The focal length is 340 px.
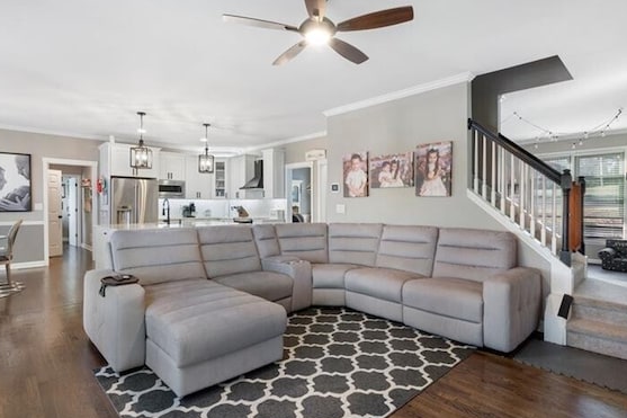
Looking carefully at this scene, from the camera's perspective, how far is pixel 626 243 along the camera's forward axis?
6.22 m

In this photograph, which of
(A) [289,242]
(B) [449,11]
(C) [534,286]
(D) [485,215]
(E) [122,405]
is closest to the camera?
(E) [122,405]

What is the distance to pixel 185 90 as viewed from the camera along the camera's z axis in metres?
4.51

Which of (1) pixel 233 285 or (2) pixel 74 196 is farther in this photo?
(2) pixel 74 196

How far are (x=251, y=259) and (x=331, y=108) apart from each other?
110 inches

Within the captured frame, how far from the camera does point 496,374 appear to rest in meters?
2.46

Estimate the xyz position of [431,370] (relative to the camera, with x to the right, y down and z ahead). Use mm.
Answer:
(906, 1235, 2540)

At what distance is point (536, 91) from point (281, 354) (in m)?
4.60

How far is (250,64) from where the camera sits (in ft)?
12.2

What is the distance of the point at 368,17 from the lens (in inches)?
88.3

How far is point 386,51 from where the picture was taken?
3337 mm

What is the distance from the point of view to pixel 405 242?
4083 millimetres

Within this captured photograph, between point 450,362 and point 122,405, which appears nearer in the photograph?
point 122,405

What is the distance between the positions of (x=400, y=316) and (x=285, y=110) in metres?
3.70

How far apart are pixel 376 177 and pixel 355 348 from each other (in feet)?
8.71

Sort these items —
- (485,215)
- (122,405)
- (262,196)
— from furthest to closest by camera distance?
(262,196), (485,215), (122,405)

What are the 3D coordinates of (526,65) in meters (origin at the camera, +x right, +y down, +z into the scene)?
(2.28, -1.53, 3.67)

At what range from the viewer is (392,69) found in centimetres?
380

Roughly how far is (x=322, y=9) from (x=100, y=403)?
2849 mm

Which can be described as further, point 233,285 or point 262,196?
point 262,196

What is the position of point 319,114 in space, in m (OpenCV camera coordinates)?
(0.10, -1.60, 5.80)

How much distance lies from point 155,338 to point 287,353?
3.50ft

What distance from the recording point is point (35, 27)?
2892 mm
